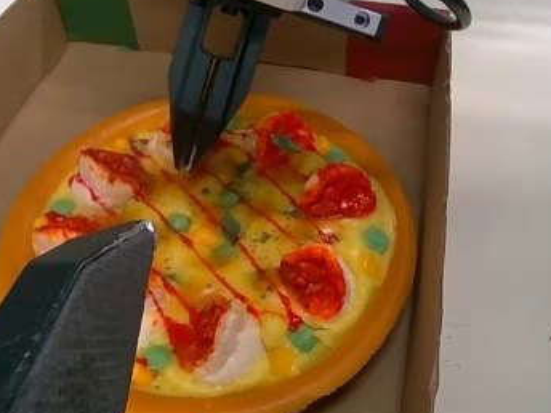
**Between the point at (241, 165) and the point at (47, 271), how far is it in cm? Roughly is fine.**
Approximately 20 cm.

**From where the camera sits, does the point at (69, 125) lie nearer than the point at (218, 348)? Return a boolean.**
False

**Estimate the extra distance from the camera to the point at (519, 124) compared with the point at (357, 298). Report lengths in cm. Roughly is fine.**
Close to 8 cm.

